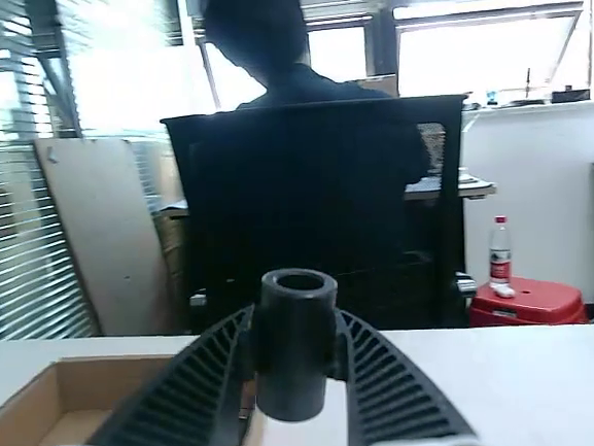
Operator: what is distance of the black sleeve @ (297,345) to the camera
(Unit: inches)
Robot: 4.6 in.
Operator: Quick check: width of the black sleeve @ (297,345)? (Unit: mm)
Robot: 22 mm.
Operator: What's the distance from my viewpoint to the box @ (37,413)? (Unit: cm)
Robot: 29.3 cm.
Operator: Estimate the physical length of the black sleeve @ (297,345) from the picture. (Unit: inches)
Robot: 1.6 in.
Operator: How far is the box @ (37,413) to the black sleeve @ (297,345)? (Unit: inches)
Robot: 10.2 in.
